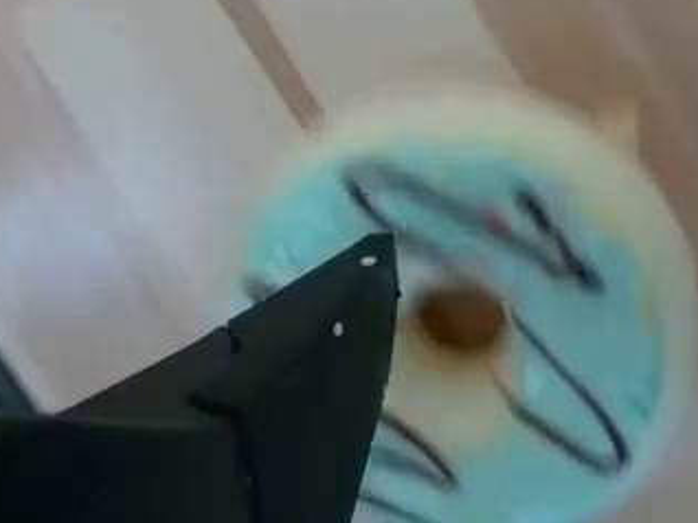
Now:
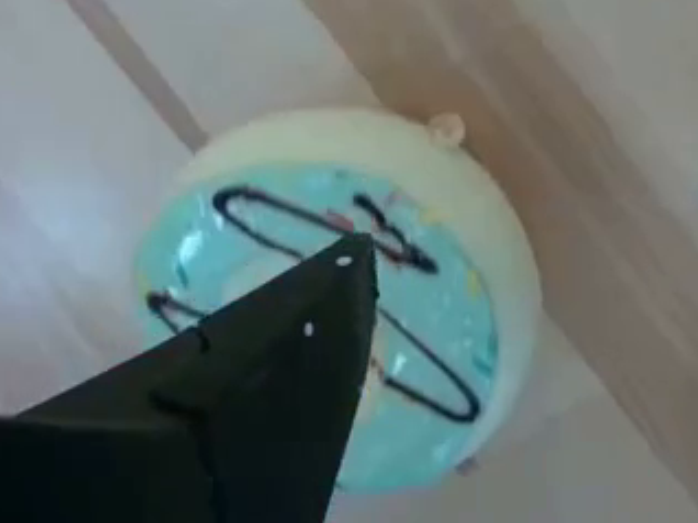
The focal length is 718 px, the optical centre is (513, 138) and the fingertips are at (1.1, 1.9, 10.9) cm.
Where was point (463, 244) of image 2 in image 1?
[641, 262]
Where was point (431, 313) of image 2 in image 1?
[587, 339]
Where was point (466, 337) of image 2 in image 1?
[625, 371]
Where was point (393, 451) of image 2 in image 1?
[514, 497]
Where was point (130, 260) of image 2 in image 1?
[226, 237]
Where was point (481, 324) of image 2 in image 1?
[645, 358]
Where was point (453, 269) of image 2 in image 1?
[624, 291]
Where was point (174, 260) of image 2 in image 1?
[282, 241]
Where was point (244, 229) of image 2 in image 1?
[377, 215]
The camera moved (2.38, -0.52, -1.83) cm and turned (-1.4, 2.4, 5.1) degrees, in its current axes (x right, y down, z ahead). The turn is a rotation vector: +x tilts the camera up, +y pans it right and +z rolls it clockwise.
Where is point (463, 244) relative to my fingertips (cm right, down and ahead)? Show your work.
In image 1: (641, 262)
Lens distortion: small
Corrected for the turn = (641, 262) rotated by (1.4, -2.4, -5.1) degrees = (619, 233)
Shift in x = 619 - 463 = 156 px
Pixels from centre = 619 - 513 = 106 px
Depth = (focal length × move right - pixels from centre × move ahead) / shift = (718 × 2.38 - 106 × (-1.83)) / 156 = (1708.84 - (-193.98)) / 156 = 1902.82 / 156 = 12.2 cm
Right of the camera = (x - centre x) × depth / focal length = (463 - 513) × 12.2 / 718 = -0.8 cm
Down from the camera = (y - centre y) × depth / focal length = (244 - 138) × 12.2 / 718 = 1.8 cm
Offset = (right, down, depth) - fingertips = (-0.8, 1.8, 12.2) - (1.1, 1.9, 10.9) = (-1.9, -0.1, 1.3) cm
If I closed now, would that point be between the fingertips? maybe
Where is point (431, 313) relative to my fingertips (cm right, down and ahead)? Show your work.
In image 1: (587, 339)
Lens distortion: small
Corrected for the turn = (587, 339) rotated by (1.4, -2.4, -5.1) degrees = (573, 314)
Shift in x = 573 - 431 = 142 px
Pixels from centre = 573 - 513 = 60 px
Depth = (focal length × move right - pixels from centre × move ahead) / shift = (718 × 2.38 - 60 × (-1.83)) / 142 = (1708.84 - (-109.8)) / 142 = 1818.64 / 142 = 12.8 cm
Right of the camera = (x - centre x) × depth / focal length = (431 - 513) × 12.8 / 718 = -1.5 cm
Down from the camera = (y - centre y) × depth / focal length = (313 - 138) × 12.8 / 718 = 3.1 cm
Offset = (right, down, depth) - fingertips = (-1.5, 3.1, 12.8) - (1.1, 1.9, 10.9) = (-2.6, 1.2, 1.9) cm
If I closed now, would that point be between the fingertips? no
